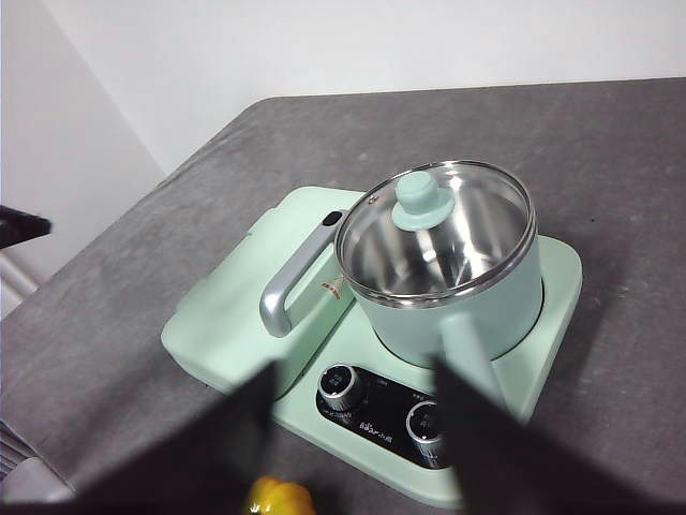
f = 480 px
Q: Tell me how far into the scene the point at (318, 426) sits, measured from the camera. Measure in cm.
A: 38.7 cm
Q: Depth estimate for the point at (431, 156), please. Measure in cm.
A: 70.3 cm
Q: I'd like to know which is nearer the camera: the point at (362, 462) or the point at (63, 185).
A: The point at (362, 462)
Q: Along the viewing direction, how far away is the point at (649, 424) (cm)?
A: 35.7 cm
Q: Give the 3D distance separating the point at (649, 424) and the point at (318, 426). Measure in cm.
A: 24.7 cm
Q: Quick sanity check: the point at (388, 35) more than 41 cm out from the camera? (yes/no)
A: Yes
Q: Please tell me the depth of the point at (368, 105) as seen from the camera. Measure in cm.
A: 89.2 cm
